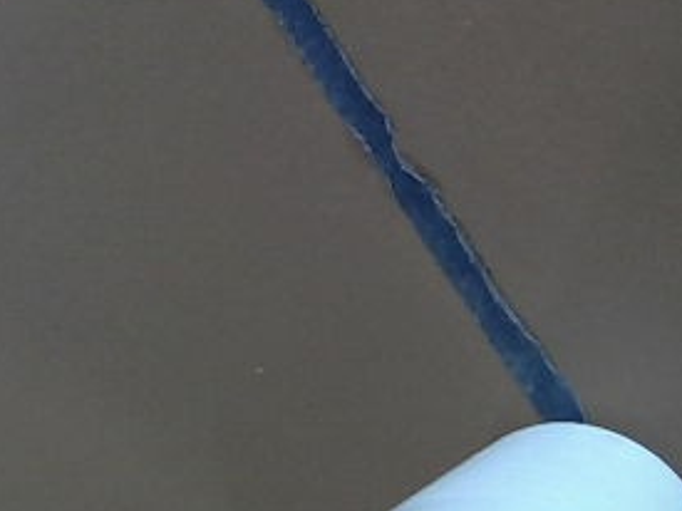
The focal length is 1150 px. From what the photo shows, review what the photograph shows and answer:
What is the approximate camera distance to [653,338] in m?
0.24

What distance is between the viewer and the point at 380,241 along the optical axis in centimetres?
26.4

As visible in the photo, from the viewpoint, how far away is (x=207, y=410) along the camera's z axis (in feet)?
0.95

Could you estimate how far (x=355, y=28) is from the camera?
25.7cm

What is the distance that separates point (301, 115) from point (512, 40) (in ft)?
0.17

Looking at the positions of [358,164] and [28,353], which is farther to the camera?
[28,353]

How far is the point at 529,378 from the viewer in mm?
256

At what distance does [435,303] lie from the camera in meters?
0.26

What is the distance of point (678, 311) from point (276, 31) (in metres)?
0.11

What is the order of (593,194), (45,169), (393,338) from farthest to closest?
1. (45,169)
2. (393,338)
3. (593,194)

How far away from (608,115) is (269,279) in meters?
0.09

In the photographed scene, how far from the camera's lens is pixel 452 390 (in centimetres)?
26.3

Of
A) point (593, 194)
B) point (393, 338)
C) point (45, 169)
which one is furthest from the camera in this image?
point (45, 169)

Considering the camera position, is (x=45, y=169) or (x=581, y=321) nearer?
(x=581, y=321)

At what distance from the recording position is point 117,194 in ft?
0.95

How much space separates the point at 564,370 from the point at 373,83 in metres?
0.08

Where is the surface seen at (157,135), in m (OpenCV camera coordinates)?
(-0.045, -0.030, 0.281)

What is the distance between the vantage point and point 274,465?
285 mm

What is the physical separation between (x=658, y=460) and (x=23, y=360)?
0.540ft

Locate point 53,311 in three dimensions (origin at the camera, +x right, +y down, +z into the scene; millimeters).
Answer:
(-75, 14, 303)

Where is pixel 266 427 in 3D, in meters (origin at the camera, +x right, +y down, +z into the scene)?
(-0.018, 0.042, 0.284)

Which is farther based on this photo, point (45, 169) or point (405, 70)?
point (45, 169)

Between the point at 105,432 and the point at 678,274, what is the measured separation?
0.15 m
